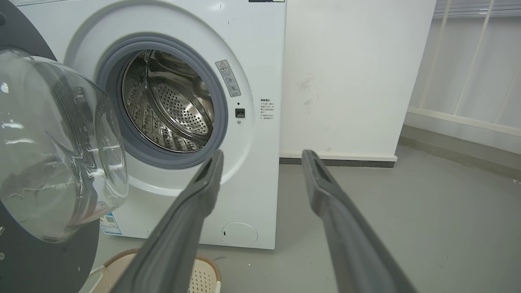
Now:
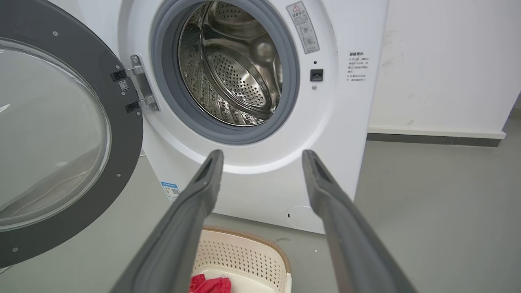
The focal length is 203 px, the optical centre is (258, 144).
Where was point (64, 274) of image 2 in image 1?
out of view
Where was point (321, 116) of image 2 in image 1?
[246, 144]
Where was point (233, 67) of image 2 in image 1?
[177, 98]
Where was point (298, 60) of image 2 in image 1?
[226, 100]
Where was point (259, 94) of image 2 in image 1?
[202, 123]
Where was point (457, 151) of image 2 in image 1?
[365, 172]
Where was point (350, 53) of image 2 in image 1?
[261, 99]
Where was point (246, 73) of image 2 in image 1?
[190, 104]
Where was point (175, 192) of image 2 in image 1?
[109, 219]
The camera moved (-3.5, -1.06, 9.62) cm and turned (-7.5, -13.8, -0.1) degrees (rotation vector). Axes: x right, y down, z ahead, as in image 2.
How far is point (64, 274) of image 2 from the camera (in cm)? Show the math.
Match in image 1: out of view, so can't triangulate
Depth ≈ 60.0 cm
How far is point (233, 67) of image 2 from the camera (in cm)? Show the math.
Match in image 1: (177, 98)
Lens distortion: small
With the camera's turn undone = (177, 98) rotated by (7.5, 13.8, 0.1) degrees = (228, 73)
Disparity in y = 73 - 67 = 6 px, too small to triangulate
Depth ≈ 79.2 cm
